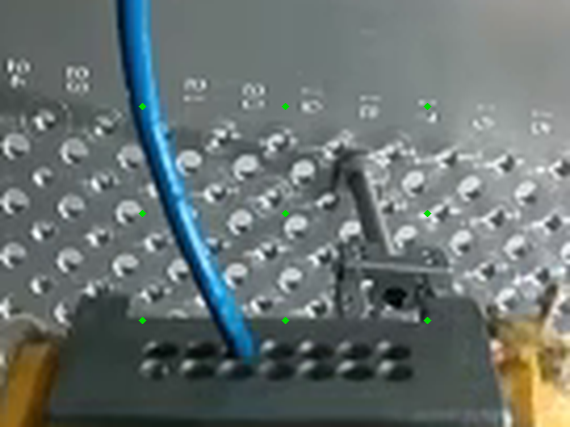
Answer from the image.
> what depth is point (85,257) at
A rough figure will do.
45 cm
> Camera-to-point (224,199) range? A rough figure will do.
44 cm
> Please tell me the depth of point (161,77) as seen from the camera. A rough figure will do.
43 cm
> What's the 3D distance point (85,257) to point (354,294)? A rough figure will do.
15 cm
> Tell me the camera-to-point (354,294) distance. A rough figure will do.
33 cm
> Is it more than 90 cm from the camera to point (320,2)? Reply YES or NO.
NO
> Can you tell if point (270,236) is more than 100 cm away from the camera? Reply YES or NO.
NO
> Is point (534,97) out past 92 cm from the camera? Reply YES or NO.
NO
